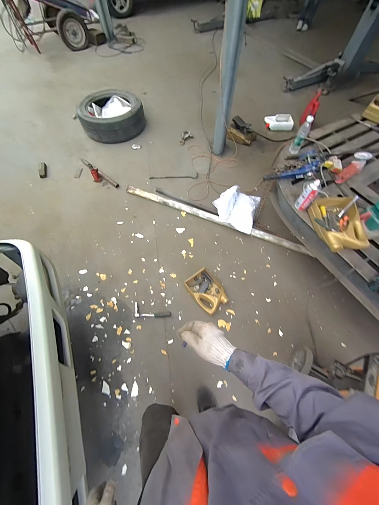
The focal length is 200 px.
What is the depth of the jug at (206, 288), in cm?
142.8
